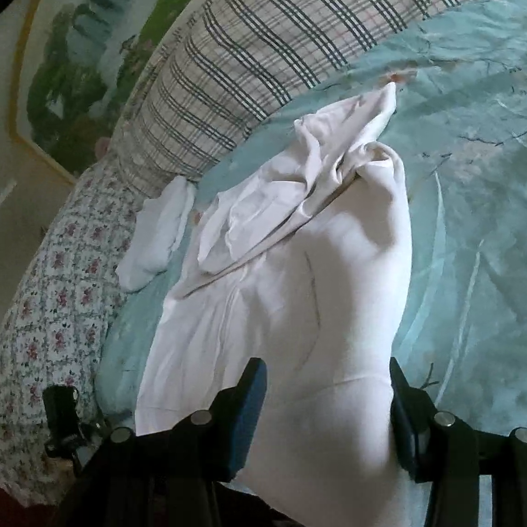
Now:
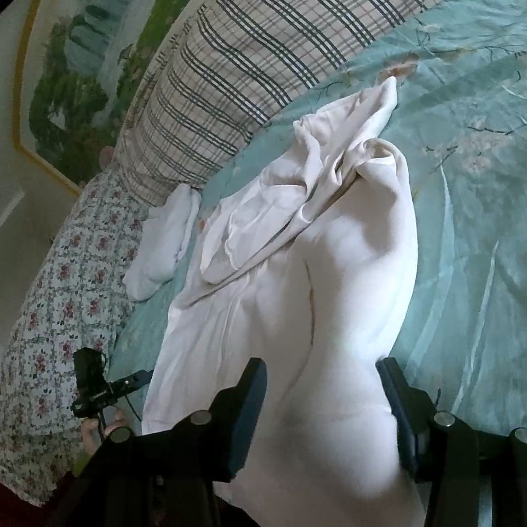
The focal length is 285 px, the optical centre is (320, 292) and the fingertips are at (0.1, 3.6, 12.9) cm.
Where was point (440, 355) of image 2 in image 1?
[432, 334]
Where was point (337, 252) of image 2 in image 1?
[341, 246]
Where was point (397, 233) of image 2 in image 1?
[395, 231]
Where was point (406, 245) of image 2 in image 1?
[403, 241]
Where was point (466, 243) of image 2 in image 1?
[455, 240]
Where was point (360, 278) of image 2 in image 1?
[363, 271]
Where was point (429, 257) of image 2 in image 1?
[422, 252]
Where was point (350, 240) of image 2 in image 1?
[352, 235]
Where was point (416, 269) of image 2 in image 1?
[411, 262]
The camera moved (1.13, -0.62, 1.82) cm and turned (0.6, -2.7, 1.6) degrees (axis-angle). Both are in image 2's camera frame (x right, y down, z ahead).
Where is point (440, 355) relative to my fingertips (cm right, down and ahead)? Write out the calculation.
Same point in image 1: (432, 334)
Lens distortion: too large to triangulate
Depth ~ 11.0 cm
Right of the camera ~ 5.0 cm
Down from the camera ~ 2.6 cm
Offset = (right, down, depth) - fingertips = (5.0, 2.6, 11.0) - (0.1, 3.6, 12.9) = (4.9, -1.0, -1.9) cm
Between the fingers? maybe
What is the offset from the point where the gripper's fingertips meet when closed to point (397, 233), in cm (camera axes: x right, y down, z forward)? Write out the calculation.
Same point in image 1: (395, 231)
Lens distortion: small
Without the rotation = (395, 231) rotated by (-0.6, 2.7, -1.6) degrees = (408, 231)
Shift in x = 408 - 397 = 11 px
Pixels from centre = 408 - 320 = 88 px
Depth = (focal length * move right - pixels from centre * move ahead) / shift = (285 * 1.13 - 88 * 1.82) / 11 = (322.05 - 160.16) / 11 = 161.89 / 11 = 14.7 cm
Right of the camera ~ 4.2 cm
Down from the camera ~ -3.2 cm
Offset = (right, down, depth) - fingertips = (4.2, -3.2, 14.7) - (0.1, 3.6, 12.9) = (4.1, -6.8, 1.8) cm
Between the fingers? no
